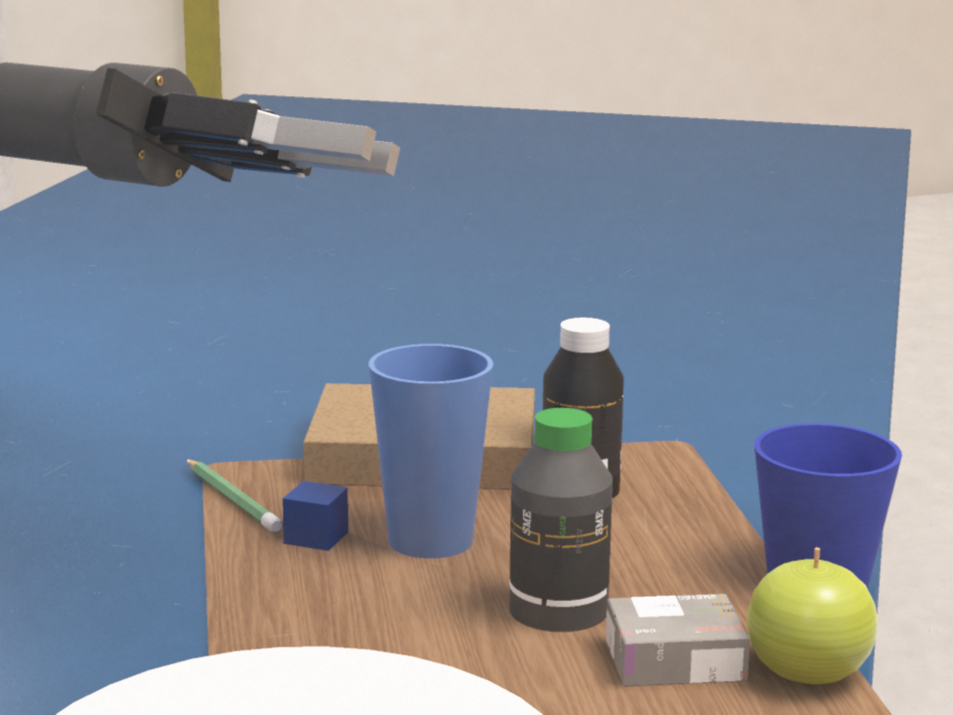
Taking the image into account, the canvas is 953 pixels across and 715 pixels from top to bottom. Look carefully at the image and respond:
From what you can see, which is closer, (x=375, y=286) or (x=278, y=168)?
(x=278, y=168)

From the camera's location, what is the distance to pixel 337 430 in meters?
1.17

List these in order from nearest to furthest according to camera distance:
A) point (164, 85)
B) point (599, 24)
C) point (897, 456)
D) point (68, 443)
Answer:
1. point (164, 85)
2. point (897, 456)
3. point (68, 443)
4. point (599, 24)

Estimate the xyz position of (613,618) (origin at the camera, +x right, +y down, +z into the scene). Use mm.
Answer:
(71, 134, 935)

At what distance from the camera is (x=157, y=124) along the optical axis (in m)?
0.90

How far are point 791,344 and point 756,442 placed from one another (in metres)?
0.45

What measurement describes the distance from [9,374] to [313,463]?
327 mm

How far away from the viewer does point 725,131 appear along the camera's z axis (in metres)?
2.28

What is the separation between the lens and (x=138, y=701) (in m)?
0.86

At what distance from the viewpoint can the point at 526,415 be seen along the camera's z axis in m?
1.20

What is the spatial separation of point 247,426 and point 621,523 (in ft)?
0.98

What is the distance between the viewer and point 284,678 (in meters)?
0.88

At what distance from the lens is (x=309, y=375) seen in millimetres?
1370

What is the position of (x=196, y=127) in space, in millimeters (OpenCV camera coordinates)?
(-137, -112, 891)

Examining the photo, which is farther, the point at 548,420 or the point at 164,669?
the point at 548,420

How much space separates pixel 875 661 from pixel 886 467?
1.53 metres

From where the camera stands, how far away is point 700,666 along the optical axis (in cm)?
91.4
